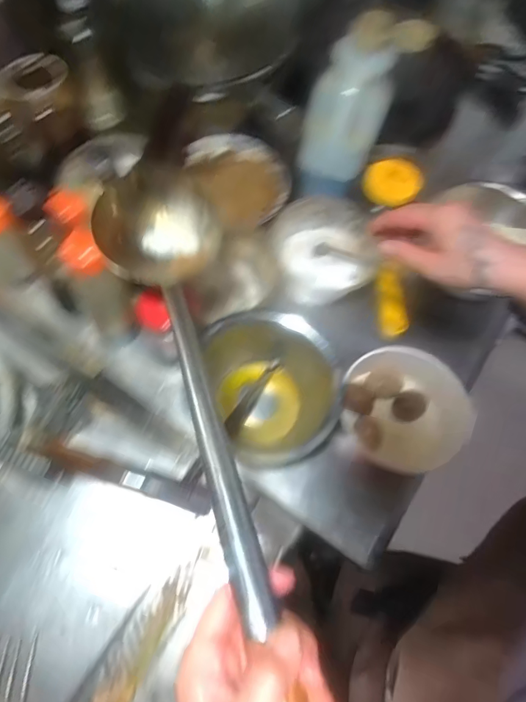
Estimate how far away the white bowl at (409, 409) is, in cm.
59.6
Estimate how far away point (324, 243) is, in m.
0.645
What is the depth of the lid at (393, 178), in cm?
64.2
